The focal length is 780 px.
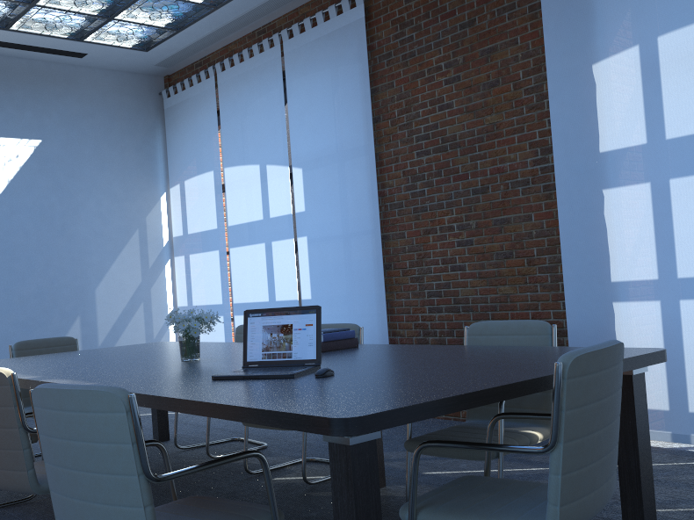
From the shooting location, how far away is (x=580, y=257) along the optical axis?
5.39 meters

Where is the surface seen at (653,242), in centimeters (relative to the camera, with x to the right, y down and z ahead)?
(195, -11, 499)

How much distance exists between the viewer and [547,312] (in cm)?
569

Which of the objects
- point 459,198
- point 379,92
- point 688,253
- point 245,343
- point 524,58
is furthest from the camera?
point 379,92

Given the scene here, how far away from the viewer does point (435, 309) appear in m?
6.52

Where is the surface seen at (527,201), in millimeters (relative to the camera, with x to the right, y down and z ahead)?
(1339, -433, 5792)

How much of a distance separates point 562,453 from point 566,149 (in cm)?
352

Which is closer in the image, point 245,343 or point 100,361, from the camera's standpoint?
point 245,343

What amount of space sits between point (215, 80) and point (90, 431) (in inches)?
285

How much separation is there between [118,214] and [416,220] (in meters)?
4.33

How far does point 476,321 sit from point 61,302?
16.5ft

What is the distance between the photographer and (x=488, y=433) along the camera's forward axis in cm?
302

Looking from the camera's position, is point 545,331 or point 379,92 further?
point 379,92

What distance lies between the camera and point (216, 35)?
8479 mm

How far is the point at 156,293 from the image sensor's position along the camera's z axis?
31.6 feet

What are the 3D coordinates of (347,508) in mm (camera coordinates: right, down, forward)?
(1, 705, 2206)

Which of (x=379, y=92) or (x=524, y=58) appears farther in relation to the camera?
(x=379, y=92)

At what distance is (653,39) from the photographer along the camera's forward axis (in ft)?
16.2

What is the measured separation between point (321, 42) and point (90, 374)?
4.47 metres

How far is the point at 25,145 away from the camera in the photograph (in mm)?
8709

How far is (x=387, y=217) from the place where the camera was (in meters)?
6.91

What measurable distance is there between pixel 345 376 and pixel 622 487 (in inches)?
49.7

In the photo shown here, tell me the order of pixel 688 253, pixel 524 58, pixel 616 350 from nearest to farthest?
1. pixel 616 350
2. pixel 688 253
3. pixel 524 58
